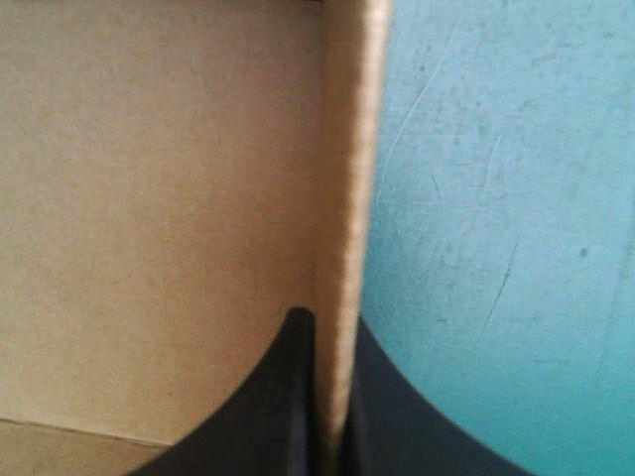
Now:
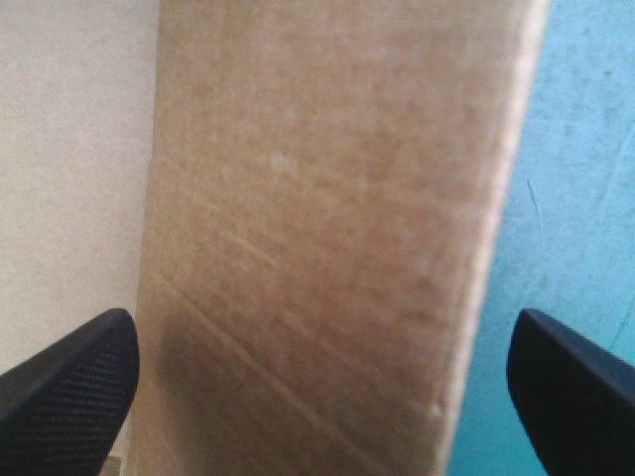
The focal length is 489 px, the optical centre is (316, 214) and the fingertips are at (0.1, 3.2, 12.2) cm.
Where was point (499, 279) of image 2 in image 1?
[418, 246]
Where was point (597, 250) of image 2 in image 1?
[483, 223]
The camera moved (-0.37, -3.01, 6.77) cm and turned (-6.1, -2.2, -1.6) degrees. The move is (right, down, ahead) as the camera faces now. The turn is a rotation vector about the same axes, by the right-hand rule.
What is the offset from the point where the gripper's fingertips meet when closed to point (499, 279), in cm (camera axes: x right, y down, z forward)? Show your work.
In image 1: (418, 246)
Lens distortion: small
With the camera's turn undone = (418, 246) rotated by (6.1, 2.2, 1.6) degrees = (437, 197)
Disparity in y = 197 - 279 = -82 px
Pixels from centre = 197 - 214 = -17 px
Depth = (focal length * move down - pixels from centre * move ahead) / disparity = (489 * (-3.01) - (-17) * 6.77) / (-82) = (-1471.89 - (-115.09)) / (-82) = -1356.8 / (-82) = 16.5 cm
Right of the camera = (x - centre x) * depth / focal length = (499 - 316) * 16.5 / 489 = 6.2 cm
Down from the camera = (y - centre y) * depth / focal length = (279 - 214) * 16.5 / 489 = 2.2 cm
From the fingertips = (right, down, depth) - fingertips = (6.2, 2.2, 16.5) - (0.1, 3.2, 12.2) = (6.1, -1.0, 4.3) cm
Would closing now pinch that exact spot? no
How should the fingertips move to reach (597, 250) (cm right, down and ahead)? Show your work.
In image 1: (483, 223)
Lens distortion: small
With the camera's turn undone = (483, 223) rotated by (6.1, 2.2, 1.6) degrees = (505, 176)
Disparity in x = 505 - 597 = -92 px
Pixels from centre = 505 - 316 = 189 px
Depth = (focal length * move right - pixels from centre * move ahead) / disparity = (489 * (-0.37) - 189 * 6.77) / (-92) = (-180.93 - 1279.53) / (-92) = -1460.46 / (-92) = 15.9 cm
Right of the camera: about 9.0 cm
Down from the camera: about 1.1 cm
From the fingertips = (right, down, depth) - fingertips = (9.0, 1.1, 15.9) - (0.1, 3.2, 12.2) = (8.9, -2.1, 3.7) cm
Would closing now pinch that exact spot? no
